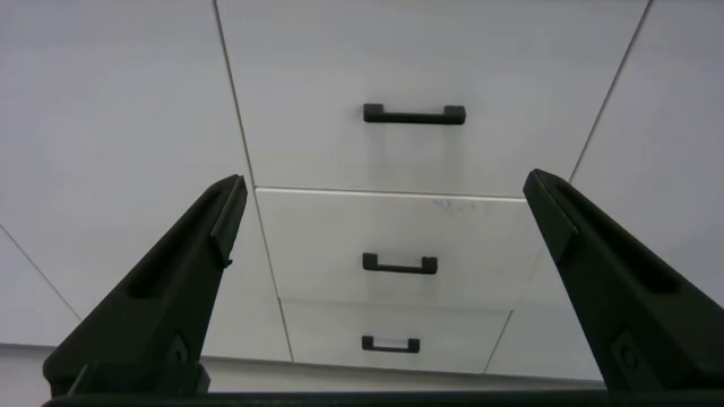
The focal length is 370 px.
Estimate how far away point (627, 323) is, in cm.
8.2
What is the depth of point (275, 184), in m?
0.431
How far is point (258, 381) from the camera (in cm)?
74.2
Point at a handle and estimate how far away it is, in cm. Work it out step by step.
Location: (450, 118)
Endpoints: (363, 113), (465, 115)
Size in pixels = √((465 - 363)² + (115 - 113)²) = 102 px
Real size ≈ 9.7 cm
Distance = focal length × real size / size in pixels = 370 × 9.7 / 102 = 35.2 cm
